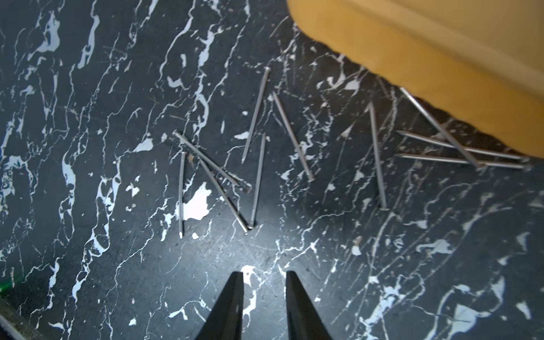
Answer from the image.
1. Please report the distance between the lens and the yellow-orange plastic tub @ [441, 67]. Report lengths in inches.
3.7 inches
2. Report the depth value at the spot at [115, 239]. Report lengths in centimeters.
19.3 centimeters
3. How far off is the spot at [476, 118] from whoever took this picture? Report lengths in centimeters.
11.5 centimeters
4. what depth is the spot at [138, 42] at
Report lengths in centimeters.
18.6 centimeters
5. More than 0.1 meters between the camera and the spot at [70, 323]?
yes
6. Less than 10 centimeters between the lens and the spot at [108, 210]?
no
